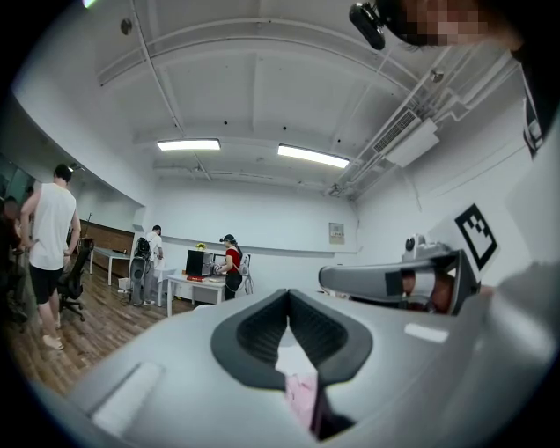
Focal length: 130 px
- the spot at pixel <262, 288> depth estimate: 2.57 m.
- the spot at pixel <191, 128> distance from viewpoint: 1.84 m.
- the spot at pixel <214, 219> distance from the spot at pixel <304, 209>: 2.03 m.
